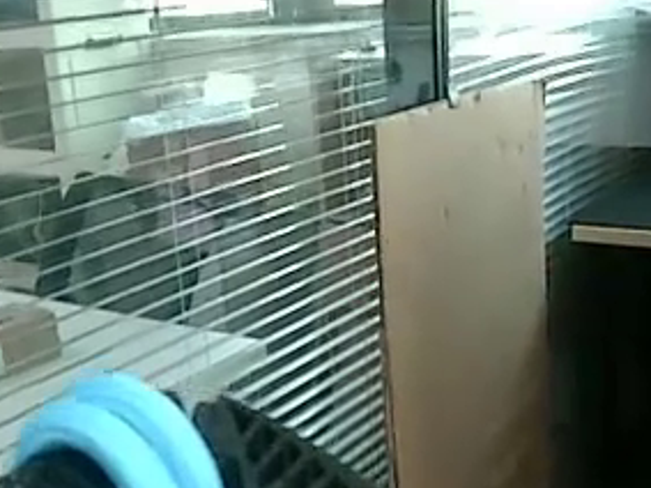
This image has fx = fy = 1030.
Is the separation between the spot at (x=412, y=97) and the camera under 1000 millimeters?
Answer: no
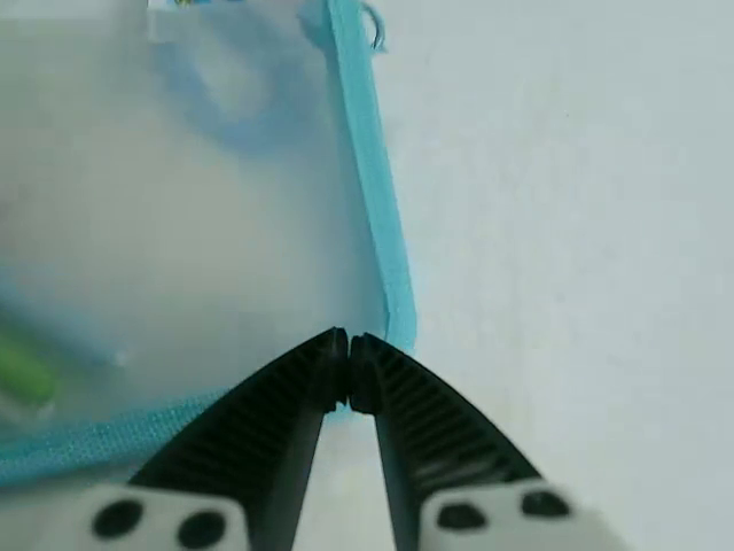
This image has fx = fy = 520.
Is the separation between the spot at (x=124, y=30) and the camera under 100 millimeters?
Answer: no
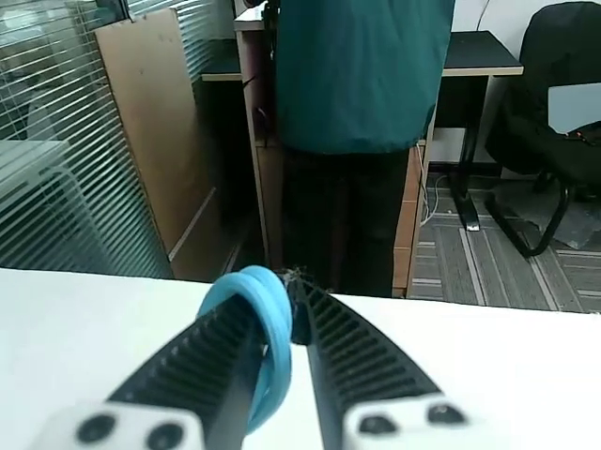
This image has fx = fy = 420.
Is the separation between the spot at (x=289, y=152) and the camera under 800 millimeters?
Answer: no
